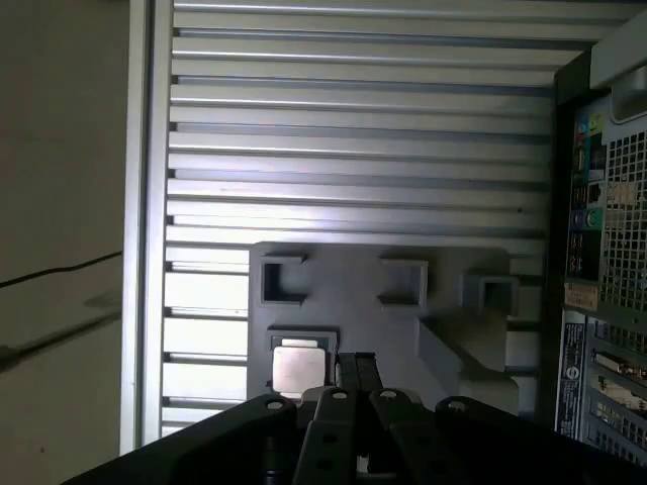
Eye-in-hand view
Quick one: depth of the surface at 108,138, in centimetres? 116.3 cm
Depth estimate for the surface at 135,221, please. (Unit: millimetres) 340 mm
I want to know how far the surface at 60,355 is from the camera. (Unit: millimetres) 1190 mm
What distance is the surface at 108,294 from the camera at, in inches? 46.4 in
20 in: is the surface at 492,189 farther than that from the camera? no
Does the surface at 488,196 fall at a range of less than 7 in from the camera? no
